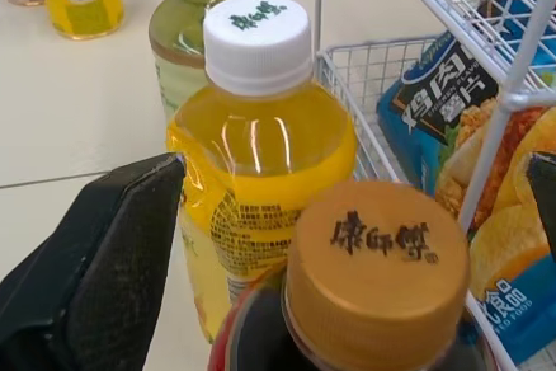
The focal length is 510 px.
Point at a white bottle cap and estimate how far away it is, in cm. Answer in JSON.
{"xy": [258, 51], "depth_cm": 12.1}
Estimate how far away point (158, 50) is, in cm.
21.1
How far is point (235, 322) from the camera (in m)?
0.099
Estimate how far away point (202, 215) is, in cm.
14.6
